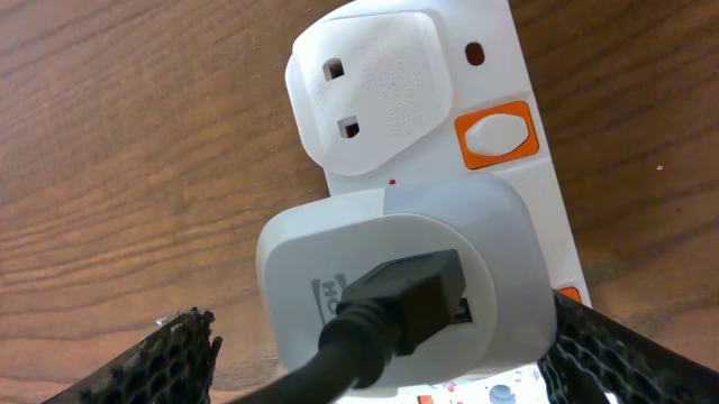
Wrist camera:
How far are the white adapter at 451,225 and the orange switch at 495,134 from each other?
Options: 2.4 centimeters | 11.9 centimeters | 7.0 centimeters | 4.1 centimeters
4.1 centimeters
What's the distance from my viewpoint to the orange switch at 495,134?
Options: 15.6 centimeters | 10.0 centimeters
10.0 centimeters
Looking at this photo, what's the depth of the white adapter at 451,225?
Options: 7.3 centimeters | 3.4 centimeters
7.3 centimeters
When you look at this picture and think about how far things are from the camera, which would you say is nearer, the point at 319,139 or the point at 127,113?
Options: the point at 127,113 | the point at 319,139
the point at 319,139
